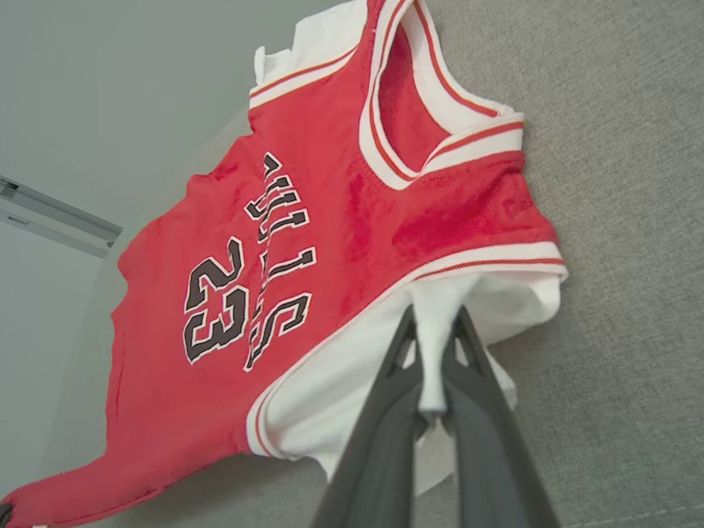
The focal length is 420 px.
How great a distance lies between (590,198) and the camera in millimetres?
167

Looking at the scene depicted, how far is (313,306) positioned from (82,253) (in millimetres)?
1044

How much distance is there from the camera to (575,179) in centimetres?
17.4

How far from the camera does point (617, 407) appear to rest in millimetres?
141

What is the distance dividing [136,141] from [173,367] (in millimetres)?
853

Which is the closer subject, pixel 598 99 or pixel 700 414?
pixel 700 414

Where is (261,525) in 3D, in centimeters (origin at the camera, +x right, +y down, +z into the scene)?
(-5.5, 16.1, 26.2)

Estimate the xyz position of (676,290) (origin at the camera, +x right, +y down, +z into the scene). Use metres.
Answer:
(0.117, 0.009, 0.136)

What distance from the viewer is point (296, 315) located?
253 millimetres

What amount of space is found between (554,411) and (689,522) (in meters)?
0.057

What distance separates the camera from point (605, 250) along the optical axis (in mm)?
156

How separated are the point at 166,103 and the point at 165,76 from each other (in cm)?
6.4

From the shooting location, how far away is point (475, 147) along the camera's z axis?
19.0 centimetres

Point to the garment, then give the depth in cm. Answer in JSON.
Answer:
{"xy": [316, 254], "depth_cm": 25.8}

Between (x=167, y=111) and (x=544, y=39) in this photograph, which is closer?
(x=544, y=39)

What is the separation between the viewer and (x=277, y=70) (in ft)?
1.219

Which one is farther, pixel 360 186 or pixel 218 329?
pixel 218 329

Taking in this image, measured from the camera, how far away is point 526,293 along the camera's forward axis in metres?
0.157
